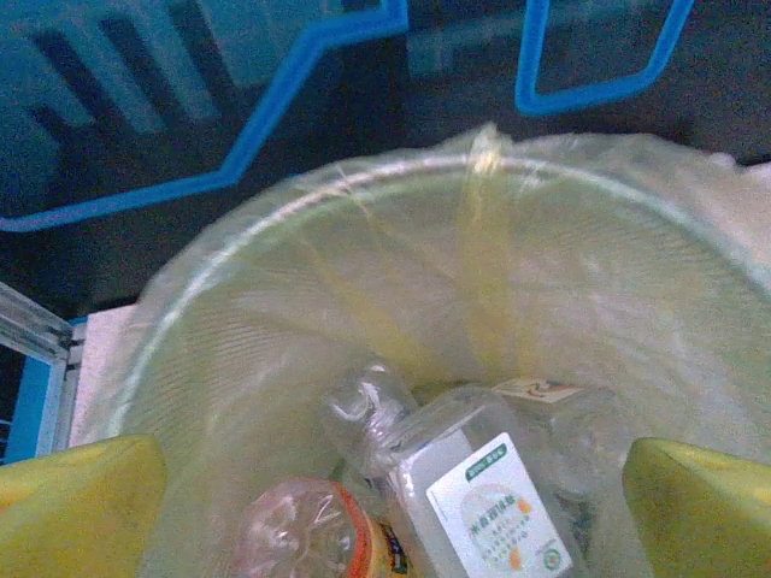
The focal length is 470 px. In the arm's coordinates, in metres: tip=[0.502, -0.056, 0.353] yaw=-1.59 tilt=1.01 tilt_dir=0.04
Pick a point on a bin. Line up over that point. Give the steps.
Bin: at (595, 259)
Where the gripper would land: (423, 524)
Offset right in the image ≈ 0.085 m
Offset up in the image ≈ 0.106 m
Image right, in the arm's axes = (cos(yaw), sin(yaw)) = (cos(-1.59), sin(-1.59)) = (-0.019, -1.000)
Image up, in the arm's axes = (-sin(yaw), cos(yaw)) = (1.000, -0.019)
Move = offset right · image right + offset up · image up = 0.085 · (-0.019, -1.000) + 0.106 · (1.000, -0.019) = (0.104, -0.087) m
New position = tip + move = (0.502, -0.056) + (0.104, -0.087) = (0.606, -0.143) m
Distance to move = √(0.104² + (-0.087)²) = 0.136 m
Lined up already (within 0.02 m)? 0.136 ≥ 0.02, so no
